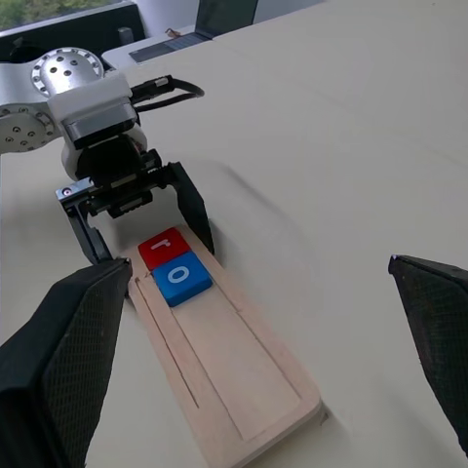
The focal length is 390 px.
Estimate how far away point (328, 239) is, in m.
0.28
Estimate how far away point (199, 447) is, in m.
0.18
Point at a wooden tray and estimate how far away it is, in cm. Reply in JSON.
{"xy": [244, 392], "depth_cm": 19.4}
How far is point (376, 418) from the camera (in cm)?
18.5
